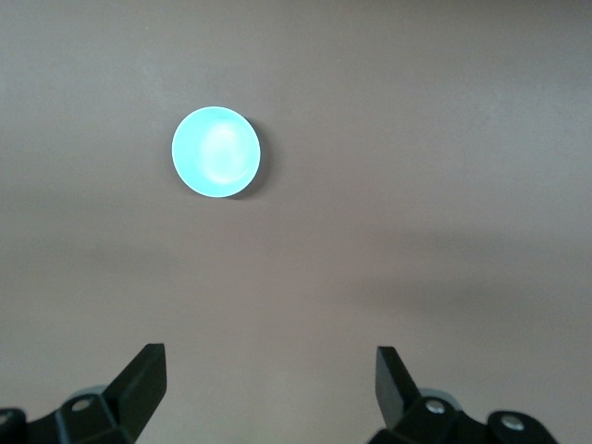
Your fingertips get to the blue bowl at column 216, row 150 if you move the hand 0.10 m left, 0.12 m up and 0.37 m forward.
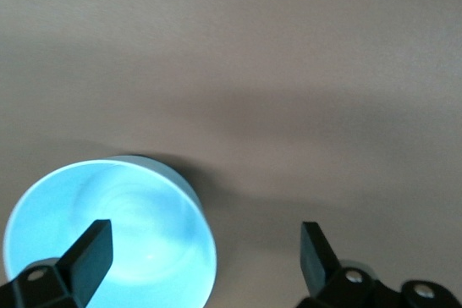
Your fingertips get to the blue bowl at column 162, row 270 if you move the hand 0.04 m left, 0.06 m down and 0.06 m forward.
